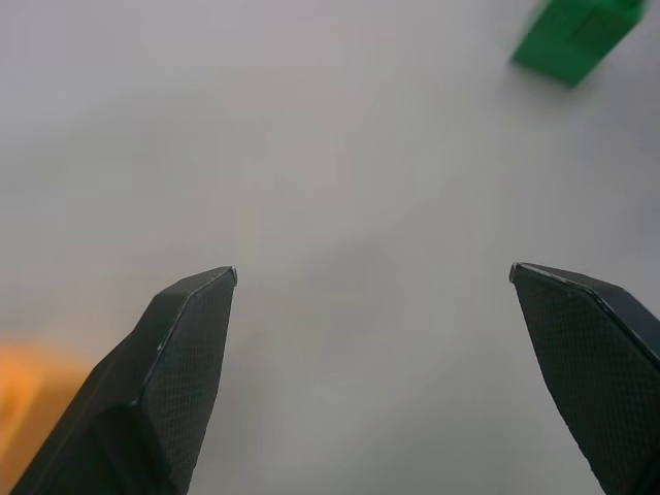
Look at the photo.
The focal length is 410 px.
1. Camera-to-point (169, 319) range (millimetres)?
68 mm.
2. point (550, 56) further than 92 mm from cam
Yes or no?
Yes.
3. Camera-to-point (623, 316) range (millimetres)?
67 mm.
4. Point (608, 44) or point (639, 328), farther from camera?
Point (608, 44).
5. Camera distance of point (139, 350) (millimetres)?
62 mm.
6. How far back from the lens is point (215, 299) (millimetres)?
86 mm.
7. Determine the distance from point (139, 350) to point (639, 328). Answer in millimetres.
79 mm.
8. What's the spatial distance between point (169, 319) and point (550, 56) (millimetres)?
191 mm.
